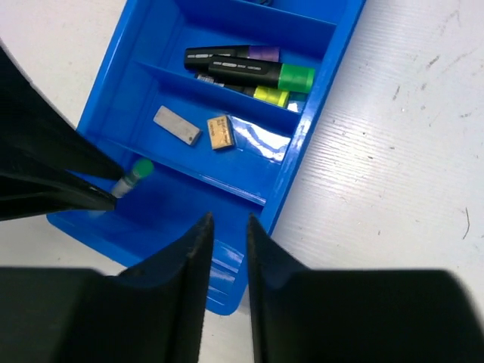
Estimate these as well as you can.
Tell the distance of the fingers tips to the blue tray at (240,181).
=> approximately 16.6 cm
